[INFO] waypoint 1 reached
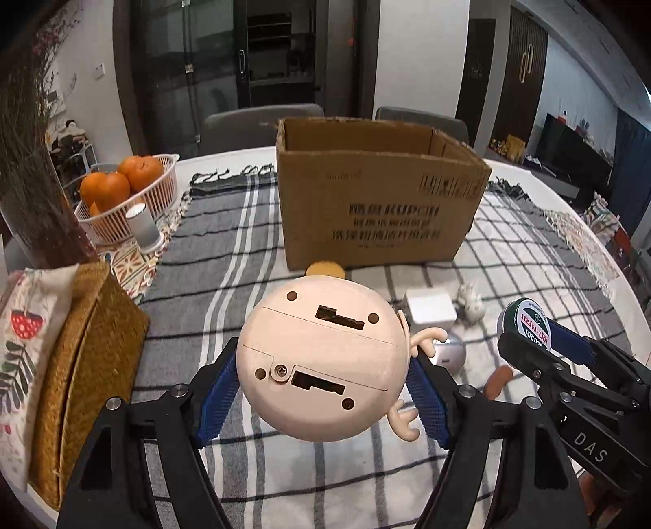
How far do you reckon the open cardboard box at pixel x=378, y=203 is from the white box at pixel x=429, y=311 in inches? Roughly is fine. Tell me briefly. Just about 5 in.
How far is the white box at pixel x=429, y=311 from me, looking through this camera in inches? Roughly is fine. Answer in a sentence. It's 10 in away.
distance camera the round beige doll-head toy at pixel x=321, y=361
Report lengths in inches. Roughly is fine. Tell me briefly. 3 in from the camera.
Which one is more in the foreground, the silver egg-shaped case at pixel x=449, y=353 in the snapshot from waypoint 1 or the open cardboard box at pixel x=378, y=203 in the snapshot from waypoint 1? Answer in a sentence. It looks like the silver egg-shaped case is nearer.
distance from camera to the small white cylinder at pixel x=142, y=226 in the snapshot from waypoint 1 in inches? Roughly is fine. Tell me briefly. 12 in, roughly.
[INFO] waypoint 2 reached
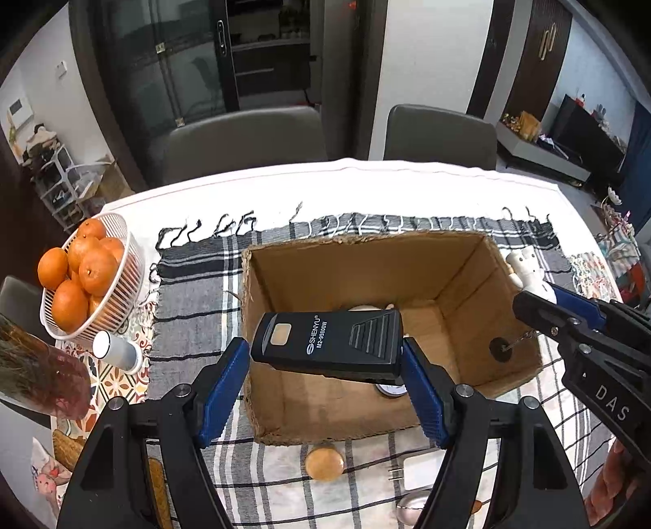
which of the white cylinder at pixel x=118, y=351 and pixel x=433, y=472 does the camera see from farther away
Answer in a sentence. The white cylinder at pixel x=118, y=351 is deeper.
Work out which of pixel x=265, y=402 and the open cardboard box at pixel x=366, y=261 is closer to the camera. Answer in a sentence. Pixel x=265, y=402 is nearer the lens.
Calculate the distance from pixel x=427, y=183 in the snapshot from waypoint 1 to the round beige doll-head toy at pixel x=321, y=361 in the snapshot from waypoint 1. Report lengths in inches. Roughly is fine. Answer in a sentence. The distance is about 8 in.
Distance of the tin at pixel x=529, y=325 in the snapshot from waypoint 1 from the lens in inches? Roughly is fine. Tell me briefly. Estimated at 5 in.
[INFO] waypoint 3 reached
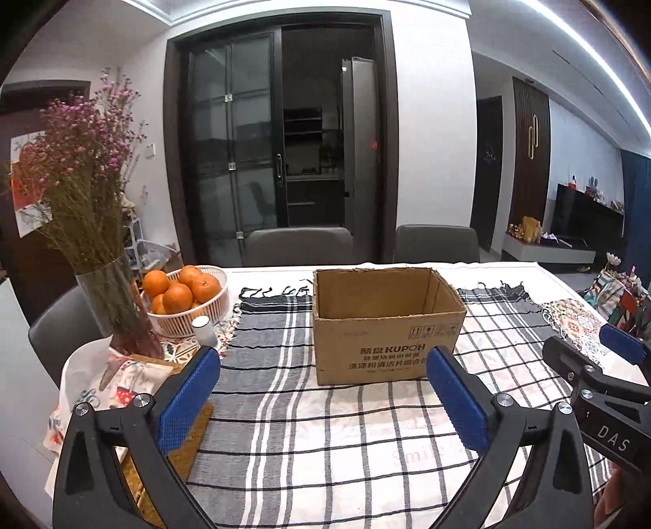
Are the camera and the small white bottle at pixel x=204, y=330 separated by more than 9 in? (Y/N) Y.
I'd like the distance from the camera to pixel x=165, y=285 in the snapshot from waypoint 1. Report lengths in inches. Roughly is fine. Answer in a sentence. That's 11 in.
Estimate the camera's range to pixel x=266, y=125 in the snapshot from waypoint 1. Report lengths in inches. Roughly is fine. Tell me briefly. Somewhere near 23 in.
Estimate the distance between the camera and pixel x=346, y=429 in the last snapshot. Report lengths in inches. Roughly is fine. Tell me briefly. Estimated at 13 in.
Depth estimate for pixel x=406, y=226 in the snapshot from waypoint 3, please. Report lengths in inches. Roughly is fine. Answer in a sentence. I'd estimate 34 in.
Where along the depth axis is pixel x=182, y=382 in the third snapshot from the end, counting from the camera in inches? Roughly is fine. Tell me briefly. Around 8 in.
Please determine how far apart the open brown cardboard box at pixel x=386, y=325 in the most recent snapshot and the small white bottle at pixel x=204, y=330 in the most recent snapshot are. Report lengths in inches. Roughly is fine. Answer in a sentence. It comes to 13 in.
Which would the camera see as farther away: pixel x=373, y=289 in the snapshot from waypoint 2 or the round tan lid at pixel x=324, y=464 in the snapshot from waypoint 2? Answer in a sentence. I think pixel x=373, y=289 in the snapshot from waypoint 2.
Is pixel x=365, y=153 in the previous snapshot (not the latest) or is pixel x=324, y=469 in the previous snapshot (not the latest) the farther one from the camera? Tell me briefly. Looks like pixel x=365, y=153 in the previous snapshot (not the latest).
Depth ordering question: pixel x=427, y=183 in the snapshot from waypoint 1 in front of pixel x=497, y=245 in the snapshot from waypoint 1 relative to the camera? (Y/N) Y.
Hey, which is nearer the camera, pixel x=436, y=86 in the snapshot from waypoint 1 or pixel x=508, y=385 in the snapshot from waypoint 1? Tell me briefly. Going with pixel x=508, y=385 in the snapshot from waypoint 1.
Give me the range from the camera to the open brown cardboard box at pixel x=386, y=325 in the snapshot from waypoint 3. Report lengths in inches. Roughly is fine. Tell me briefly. 13 in or so.
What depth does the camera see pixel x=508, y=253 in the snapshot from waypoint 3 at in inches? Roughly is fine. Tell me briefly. Looks like 90 in.
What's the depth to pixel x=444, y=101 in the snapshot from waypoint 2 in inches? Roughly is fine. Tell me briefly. Estimated at 40 in.
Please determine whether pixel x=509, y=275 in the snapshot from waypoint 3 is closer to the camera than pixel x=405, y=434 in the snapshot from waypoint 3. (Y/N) N.
